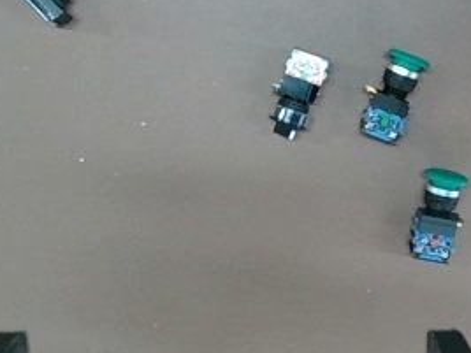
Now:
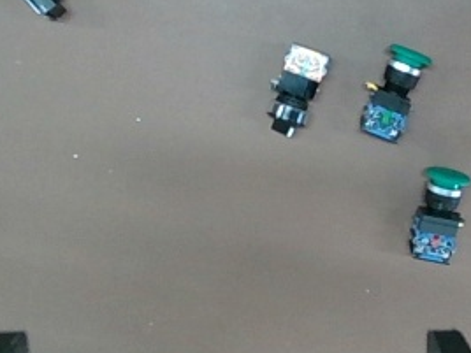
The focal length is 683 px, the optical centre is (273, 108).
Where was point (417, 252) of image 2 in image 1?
[417, 252]
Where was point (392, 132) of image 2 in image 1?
[391, 134]
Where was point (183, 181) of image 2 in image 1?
[187, 184]
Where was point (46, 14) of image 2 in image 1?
[53, 22]
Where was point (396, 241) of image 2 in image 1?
[396, 241]
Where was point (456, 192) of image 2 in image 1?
[454, 192]
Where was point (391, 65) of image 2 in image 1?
[389, 69]
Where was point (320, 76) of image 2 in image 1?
[321, 80]
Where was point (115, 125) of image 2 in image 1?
[120, 129]
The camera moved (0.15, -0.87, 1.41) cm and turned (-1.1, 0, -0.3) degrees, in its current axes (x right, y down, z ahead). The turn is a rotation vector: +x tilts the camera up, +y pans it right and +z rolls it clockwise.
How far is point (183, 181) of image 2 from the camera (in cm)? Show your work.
Same point in image 1: (187, 184)
Lens distortion: small
Without the rotation = (187, 184) rotated by (1.1, 0, 0.3) degrees = (187, 170)
Parallax in y = 170 - 181 = -11 px
Pixels from centre = 170 - 108 = 62 px
Depth = (focal length * move down - pixels from centre * move ahead) / parallax = (683 * (-0.87) - 62 * 1.41) / (-11) = (-594.21 - 87.42) / (-11) = -681.63 / (-11) = 62.0 cm
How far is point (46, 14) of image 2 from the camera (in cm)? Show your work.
Same point in image 1: (53, 22)
Lens distortion: small
Without the rotation = (53, 22) rotated by (1.1, 0, 0.3) degrees = (53, 7)
Parallax in x = 53 - 46 = 7 px, too small to triangulate
Depth by eye ~ 57.9 cm
